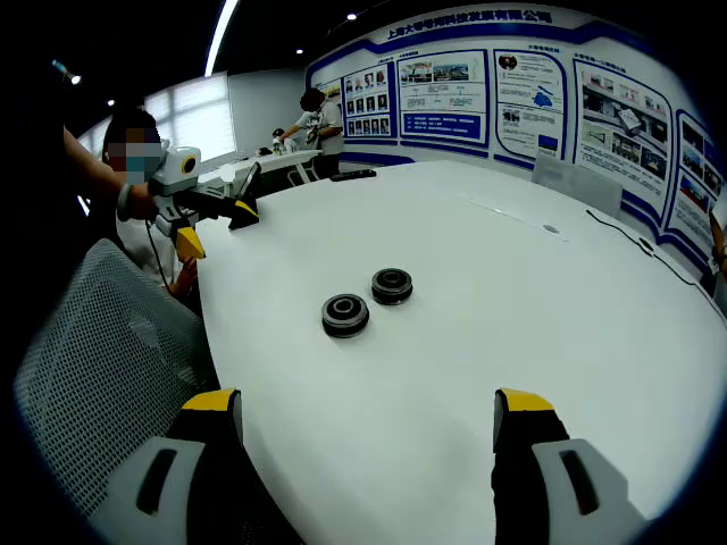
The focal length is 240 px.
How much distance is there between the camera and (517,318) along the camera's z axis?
0.21 m

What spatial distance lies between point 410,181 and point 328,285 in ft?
1.81

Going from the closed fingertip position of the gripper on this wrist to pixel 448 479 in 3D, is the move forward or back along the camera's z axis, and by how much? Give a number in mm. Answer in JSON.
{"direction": "back", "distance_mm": 20}

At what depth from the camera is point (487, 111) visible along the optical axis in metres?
1.60

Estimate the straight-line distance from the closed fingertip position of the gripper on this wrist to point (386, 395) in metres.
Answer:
0.04

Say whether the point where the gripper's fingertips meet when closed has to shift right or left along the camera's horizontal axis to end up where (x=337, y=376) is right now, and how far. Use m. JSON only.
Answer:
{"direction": "left", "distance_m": 0.028}

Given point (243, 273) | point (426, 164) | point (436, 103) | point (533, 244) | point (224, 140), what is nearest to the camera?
point (243, 273)

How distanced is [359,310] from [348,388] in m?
0.07

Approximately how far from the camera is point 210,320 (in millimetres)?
231

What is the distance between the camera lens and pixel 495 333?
0.20 meters

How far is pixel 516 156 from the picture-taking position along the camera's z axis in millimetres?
1638

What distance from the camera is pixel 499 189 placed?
0.64 meters

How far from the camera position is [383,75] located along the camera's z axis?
217.5 centimetres

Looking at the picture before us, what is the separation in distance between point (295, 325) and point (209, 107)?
4.60 meters

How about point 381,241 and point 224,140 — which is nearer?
point 381,241

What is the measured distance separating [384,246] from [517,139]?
212.2 cm

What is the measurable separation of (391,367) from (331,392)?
51 millimetres

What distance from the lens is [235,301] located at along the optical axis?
0.26 m

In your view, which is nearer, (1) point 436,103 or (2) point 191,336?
(2) point 191,336

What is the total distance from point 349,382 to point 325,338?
0.167 feet

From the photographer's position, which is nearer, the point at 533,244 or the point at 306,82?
the point at 533,244

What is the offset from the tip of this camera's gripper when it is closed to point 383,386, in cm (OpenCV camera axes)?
(0.7, 1.7, 4.3)

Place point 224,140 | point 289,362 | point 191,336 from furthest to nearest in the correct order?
1. point 224,140
2. point 191,336
3. point 289,362

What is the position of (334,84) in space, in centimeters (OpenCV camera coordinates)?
(-53.0, -310.8, 284.3)

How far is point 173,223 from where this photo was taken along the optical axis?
226mm

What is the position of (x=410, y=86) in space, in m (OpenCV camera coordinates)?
(0.477, -2.185, 2.025)

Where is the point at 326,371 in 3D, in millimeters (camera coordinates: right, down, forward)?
(-33, 72, 181)
